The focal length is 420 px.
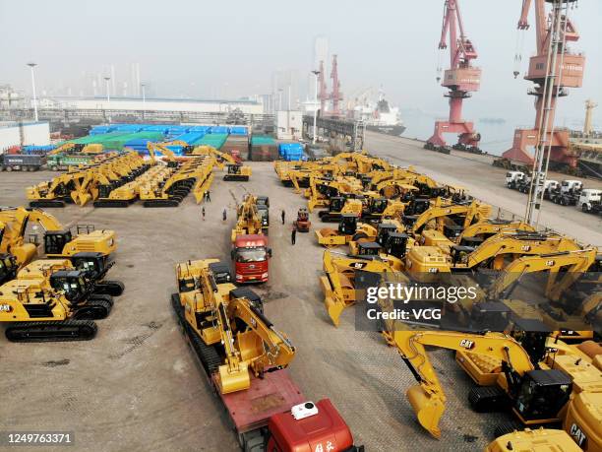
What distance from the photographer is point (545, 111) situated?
2652 cm

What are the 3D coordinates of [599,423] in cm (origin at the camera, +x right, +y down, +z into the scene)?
(698, 463, 981)

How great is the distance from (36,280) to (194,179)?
105 ft

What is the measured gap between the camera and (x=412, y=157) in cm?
7894

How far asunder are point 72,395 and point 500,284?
649 inches

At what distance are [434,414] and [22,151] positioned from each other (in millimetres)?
72358

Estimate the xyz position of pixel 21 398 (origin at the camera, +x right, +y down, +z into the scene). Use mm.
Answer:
(-8789, 5406, 13172)

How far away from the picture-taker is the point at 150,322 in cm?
1795

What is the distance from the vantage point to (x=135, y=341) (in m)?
16.5

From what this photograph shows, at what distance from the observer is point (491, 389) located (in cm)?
1308

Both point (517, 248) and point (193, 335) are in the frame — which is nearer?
point (193, 335)

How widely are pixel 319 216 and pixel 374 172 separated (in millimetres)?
13194

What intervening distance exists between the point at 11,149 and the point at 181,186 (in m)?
39.4

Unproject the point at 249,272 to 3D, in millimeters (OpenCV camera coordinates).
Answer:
(-2582, 2311, 20969)

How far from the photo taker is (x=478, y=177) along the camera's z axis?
56.9m

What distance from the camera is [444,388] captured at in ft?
46.0

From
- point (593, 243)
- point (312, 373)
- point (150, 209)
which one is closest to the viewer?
point (312, 373)

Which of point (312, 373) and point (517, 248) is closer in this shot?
point (312, 373)

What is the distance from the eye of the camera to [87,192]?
3878cm

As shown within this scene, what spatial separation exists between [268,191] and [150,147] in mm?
18216

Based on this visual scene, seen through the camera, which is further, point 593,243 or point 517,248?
point 593,243

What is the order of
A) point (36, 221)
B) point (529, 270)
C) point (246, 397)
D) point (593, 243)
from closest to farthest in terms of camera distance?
point (246, 397) → point (529, 270) → point (36, 221) → point (593, 243)

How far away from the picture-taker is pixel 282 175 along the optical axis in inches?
1921
